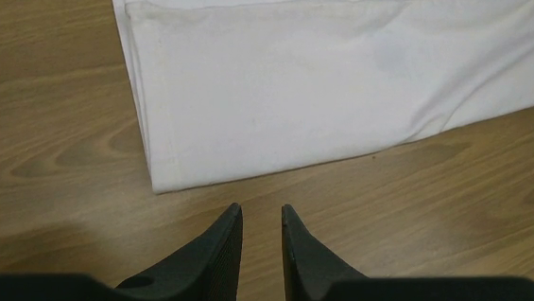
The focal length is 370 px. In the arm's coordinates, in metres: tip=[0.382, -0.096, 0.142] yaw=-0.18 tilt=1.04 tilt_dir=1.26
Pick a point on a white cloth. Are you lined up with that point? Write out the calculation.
White cloth: at (249, 89)
Spot straight below the gripper: (231, 217)
Offset right in the image ≈ 0.011 m
Offset up in the image ≈ 0.096 m
Image right, in the arm's axes = (cos(yaw), sin(yaw)) = (cos(-0.18), sin(-0.18)) = (0.984, -0.179)
Image up, in the arm's axes = (-sin(yaw), cos(yaw)) = (0.179, 0.984)
Move = offset right × image right + offset up × image up = 0.011 × (0.984, -0.179) + 0.096 × (0.179, 0.984) = (0.028, 0.092) m
Target = tip + move = (0.382, -0.096) + (0.028, 0.092) = (0.410, -0.004) m
Length of the move = √(0.028² + 0.092²) = 0.096 m
Lined up (within 0.02 m)? 0.096 ≥ 0.02, so no
